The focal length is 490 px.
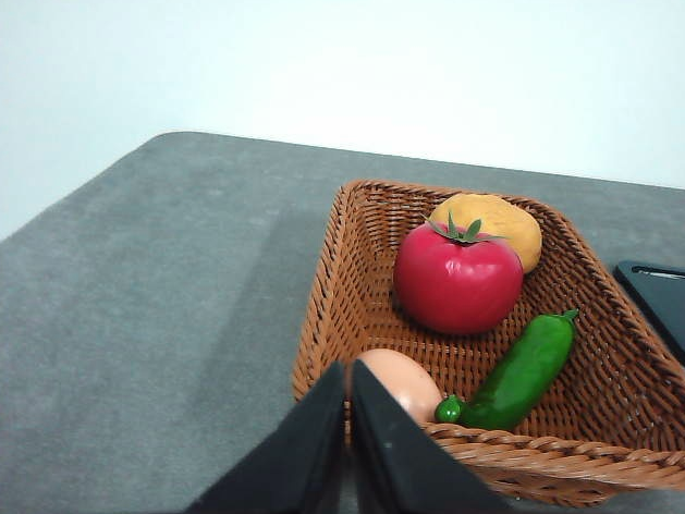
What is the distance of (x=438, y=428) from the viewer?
0.203 m

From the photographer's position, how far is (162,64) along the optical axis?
0.699 meters

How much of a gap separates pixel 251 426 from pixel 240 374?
43mm

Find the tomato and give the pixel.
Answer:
[459, 278]

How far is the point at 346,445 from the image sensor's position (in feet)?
0.505

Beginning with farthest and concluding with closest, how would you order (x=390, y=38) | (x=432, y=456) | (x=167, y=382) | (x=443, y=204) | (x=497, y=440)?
(x=390, y=38), (x=443, y=204), (x=167, y=382), (x=497, y=440), (x=432, y=456)

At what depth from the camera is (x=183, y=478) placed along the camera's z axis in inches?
9.64

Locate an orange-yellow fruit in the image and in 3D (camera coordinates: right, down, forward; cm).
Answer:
[492, 225], at (11.7, -2.4, 38.4)

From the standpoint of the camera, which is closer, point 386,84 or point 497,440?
point 497,440

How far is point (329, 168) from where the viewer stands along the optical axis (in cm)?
67.5

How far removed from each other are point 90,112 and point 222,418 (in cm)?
62.5

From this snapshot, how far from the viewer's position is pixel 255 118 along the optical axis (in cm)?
73.1

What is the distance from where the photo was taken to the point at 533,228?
397 millimetres

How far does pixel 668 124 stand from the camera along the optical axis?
0.705 meters

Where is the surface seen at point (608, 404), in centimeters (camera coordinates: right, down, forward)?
(14.9, 8.3, 27.8)

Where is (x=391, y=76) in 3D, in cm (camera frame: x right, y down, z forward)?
(6.9, -25.2, 69.3)

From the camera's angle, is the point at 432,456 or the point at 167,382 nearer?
the point at 432,456

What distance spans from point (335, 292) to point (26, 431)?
0.179m

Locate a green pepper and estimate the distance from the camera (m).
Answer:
(520, 370), 0.284 m

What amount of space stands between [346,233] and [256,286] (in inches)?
3.45

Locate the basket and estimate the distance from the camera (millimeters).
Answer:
[340,280], 315 millimeters
